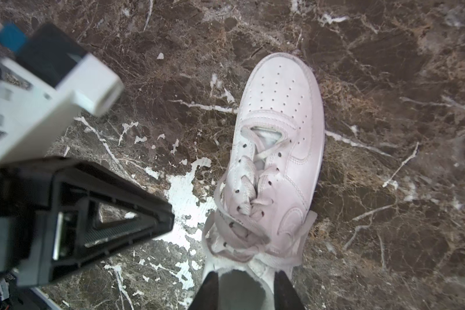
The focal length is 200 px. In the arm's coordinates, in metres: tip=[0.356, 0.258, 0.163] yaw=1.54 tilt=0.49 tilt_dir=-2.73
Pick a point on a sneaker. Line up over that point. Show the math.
Sneaker: pixel (257, 227)
Where the gripper would land: (261, 236)
Error right in the image: about -0.003 m
Error up in the image: about 0.007 m
Image right, in the arm's axes = (cos(yaw), sin(yaw)) = (cos(1.54), sin(1.54)) = (0.031, 1.000)
Image up, in the arm's axes = (-sin(yaw), cos(yaw)) = (-1.000, 0.031)
Move = error right * image right + error up * image up = -0.003 * (0.031, 1.000) + 0.007 * (-1.000, 0.031) = (-0.007, -0.003) m
Goal = tip + move = (0.356, 0.258) + (-0.007, -0.003) = (0.349, 0.255) m
Length of the move = sqrt((-0.007)^2 + (-0.003)^2) = 0.008 m
Lined up already (within 0.02 m)? 0.008 < 0.02, so yes
